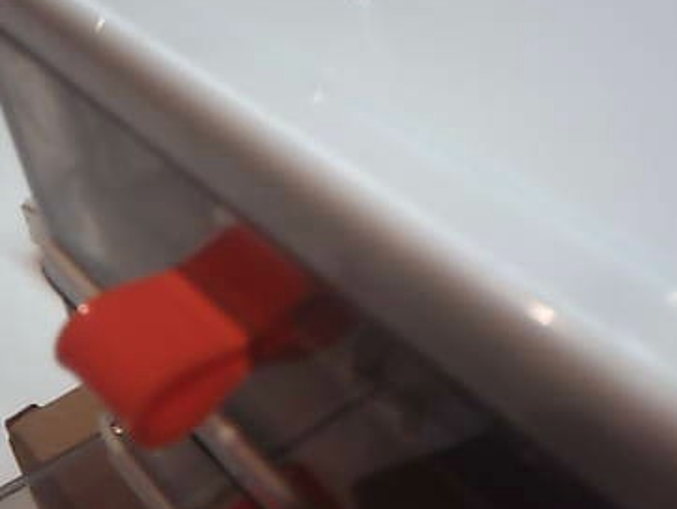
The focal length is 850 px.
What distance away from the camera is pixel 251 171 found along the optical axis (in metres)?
0.07

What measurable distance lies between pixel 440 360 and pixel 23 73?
0.07 meters

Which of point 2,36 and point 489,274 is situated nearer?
point 489,274

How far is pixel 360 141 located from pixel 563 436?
0.090 ft

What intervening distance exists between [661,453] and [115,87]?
61 mm

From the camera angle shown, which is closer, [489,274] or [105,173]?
[489,274]

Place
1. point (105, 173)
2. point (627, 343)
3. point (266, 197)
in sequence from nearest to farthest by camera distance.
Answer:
point (627, 343), point (266, 197), point (105, 173)

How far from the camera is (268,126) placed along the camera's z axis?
6.9cm

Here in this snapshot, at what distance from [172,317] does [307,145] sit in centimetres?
2.7

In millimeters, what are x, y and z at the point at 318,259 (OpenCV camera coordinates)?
(-2, 0, 68)

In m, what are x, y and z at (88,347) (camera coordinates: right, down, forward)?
(-0.025, 0.009, 0.083)

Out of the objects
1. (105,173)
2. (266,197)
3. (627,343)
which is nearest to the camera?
(627,343)

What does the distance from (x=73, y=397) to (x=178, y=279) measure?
0.18 meters

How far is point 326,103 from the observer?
71 millimetres

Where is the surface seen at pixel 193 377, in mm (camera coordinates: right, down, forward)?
(-14, 12, 81)

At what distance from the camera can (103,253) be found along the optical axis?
12.0 centimetres

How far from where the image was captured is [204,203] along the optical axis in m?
0.08

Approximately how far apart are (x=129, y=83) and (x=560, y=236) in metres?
0.04

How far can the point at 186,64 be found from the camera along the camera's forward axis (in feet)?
0.25

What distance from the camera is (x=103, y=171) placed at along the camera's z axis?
0.10m

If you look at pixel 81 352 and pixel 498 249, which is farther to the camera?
pixel 81 352

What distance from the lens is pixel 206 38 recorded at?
3.16 inches

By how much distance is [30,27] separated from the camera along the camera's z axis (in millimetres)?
96
